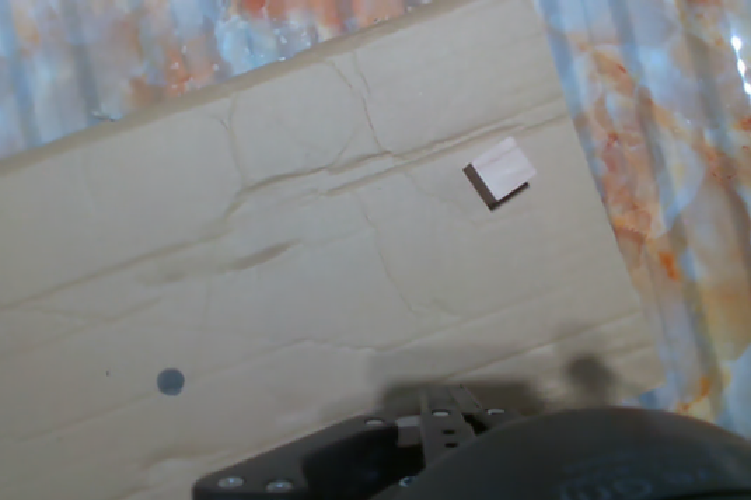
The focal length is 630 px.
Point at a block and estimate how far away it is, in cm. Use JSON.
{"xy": [500, 171], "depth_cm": 39.2}
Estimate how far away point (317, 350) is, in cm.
42.3
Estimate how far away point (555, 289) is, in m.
0.420
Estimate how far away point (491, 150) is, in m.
0.422
